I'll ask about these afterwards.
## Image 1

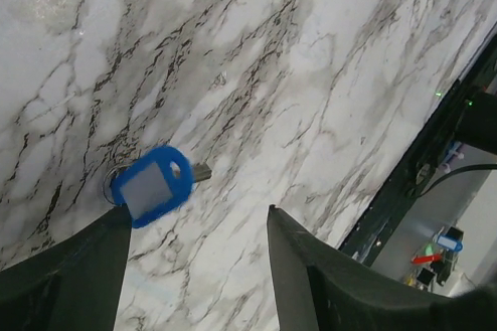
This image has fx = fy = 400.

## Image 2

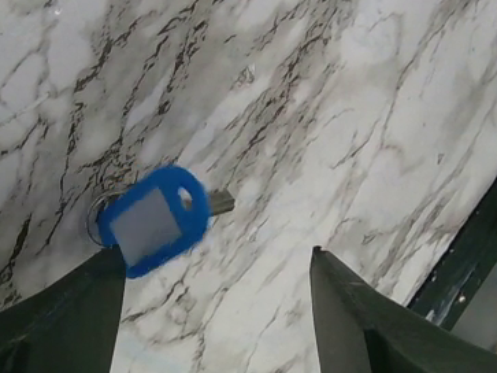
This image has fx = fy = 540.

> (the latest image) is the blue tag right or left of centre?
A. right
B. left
B. left
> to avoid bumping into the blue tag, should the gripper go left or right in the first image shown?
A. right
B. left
A. right
